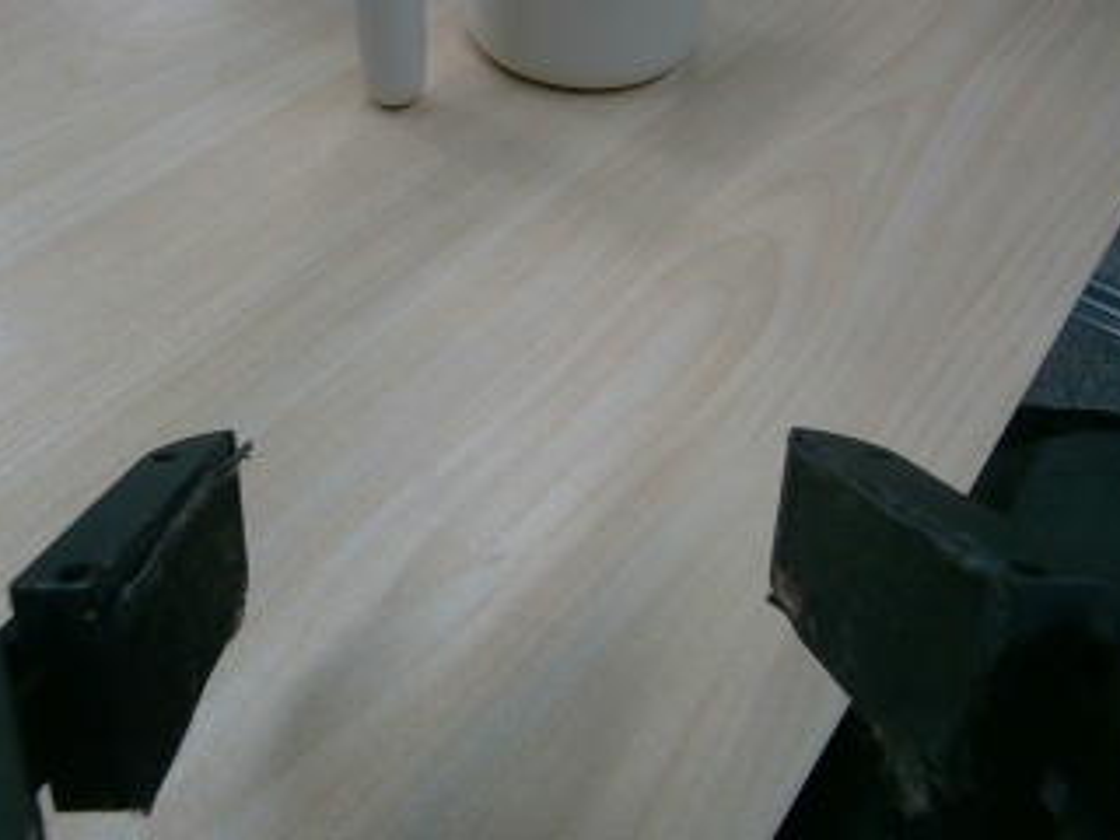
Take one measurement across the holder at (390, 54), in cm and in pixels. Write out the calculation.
Actual size ≈ 1.7 cm
Opposite edges: (362, 54), (425, 54)
Apparent size = 425 - 362 = 63 px
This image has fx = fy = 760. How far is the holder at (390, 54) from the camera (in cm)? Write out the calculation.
Depth = focal length · actual size / apparent size = 760 · 1.7 / 63 = 20.5 cm
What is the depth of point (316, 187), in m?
0.19
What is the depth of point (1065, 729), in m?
0.06
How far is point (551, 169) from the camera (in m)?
0.20
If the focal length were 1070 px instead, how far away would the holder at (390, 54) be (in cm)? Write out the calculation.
Depth = focal length · actual size / apparent size = 1070 · 1.7 / 63 = 28.9 cm
